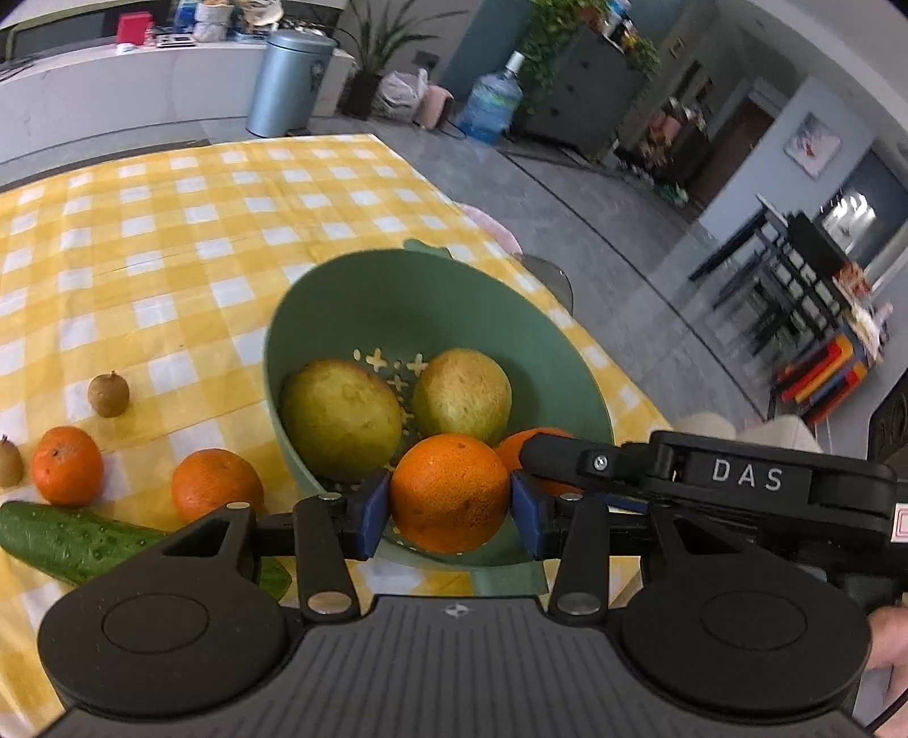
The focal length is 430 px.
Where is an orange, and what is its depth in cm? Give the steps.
Pixel: (449, 485)
Endpoints: (390, 493), (509, 493)
Apparent size = 509 - 390 = 119 px
True size ≈ 3.8 cm
Depth = focal length × true size / apparent size = 430 × 3.8 / 119 = 13.7 cm
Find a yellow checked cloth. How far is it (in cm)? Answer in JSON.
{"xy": [152, 267], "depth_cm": 24.8}
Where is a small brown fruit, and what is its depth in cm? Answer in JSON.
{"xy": [108, 390], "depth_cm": 16.9}
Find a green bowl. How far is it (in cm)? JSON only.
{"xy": [408, 301], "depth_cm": 26.9}
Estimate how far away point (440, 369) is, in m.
0.241
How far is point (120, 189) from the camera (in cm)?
27.5
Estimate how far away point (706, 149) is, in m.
3.644
